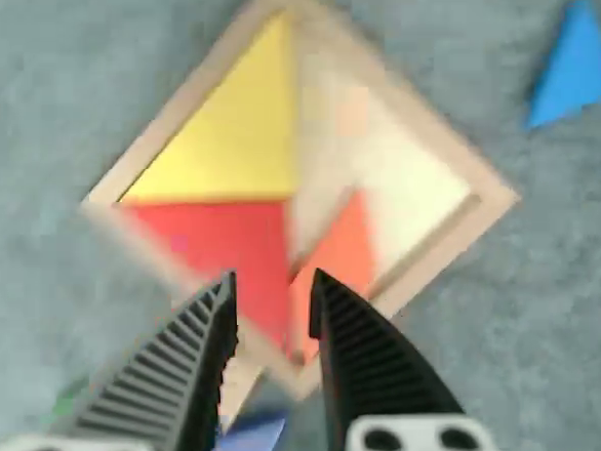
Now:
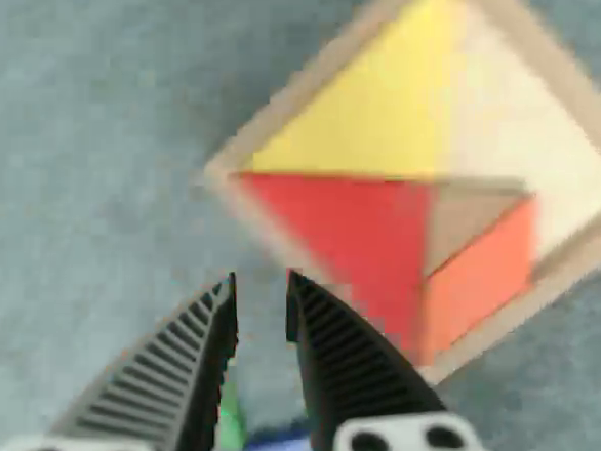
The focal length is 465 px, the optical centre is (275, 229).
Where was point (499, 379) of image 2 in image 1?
hidden
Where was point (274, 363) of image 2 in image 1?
hidden
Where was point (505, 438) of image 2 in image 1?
hidden
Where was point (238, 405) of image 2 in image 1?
hidden
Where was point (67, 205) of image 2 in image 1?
out of view
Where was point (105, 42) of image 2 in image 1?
out of view
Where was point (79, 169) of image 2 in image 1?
out of view
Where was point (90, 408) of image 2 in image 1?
on the gripper
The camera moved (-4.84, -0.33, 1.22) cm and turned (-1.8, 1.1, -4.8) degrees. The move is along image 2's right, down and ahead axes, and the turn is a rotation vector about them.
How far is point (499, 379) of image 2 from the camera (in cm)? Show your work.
Match in image 1: hidden, so can't triangulate
Depth by eye ≈ 18.4 cm
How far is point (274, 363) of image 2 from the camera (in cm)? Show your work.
Match in image 1: hidden, so can't triangulate
Depth by eye ≈ 18.5 cm
